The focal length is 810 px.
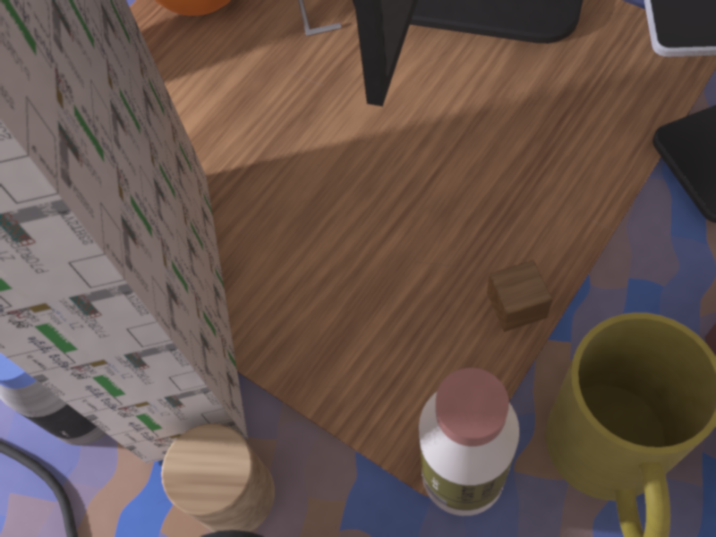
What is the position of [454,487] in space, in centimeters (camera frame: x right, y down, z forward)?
(4.5, 10.2, 37.6)

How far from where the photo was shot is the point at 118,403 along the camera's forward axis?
0.375 meters

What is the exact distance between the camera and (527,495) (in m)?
0.438

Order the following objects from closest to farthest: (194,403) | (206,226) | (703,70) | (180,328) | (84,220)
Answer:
1. (84,220)
2. (180,328)
3. (194,403)
4. (206,226)
5. (703,70)

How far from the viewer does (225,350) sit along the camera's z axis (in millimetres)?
456

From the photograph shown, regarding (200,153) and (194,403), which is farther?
(200,153)

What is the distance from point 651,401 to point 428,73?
27.3cm

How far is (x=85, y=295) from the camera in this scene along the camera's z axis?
0.930 ft

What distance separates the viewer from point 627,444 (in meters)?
0.348

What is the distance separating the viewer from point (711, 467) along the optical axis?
436 mm

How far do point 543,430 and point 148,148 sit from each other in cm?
26.2

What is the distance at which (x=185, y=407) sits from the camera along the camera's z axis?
0.398m

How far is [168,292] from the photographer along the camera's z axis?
0.345 m

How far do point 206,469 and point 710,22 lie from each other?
1.480ft

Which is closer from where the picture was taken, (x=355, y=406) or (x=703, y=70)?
(x=355, y=406)

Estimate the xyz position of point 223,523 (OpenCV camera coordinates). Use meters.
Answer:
(-0.068, 0.129, 0.407)

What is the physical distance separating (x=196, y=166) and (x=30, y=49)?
278mm
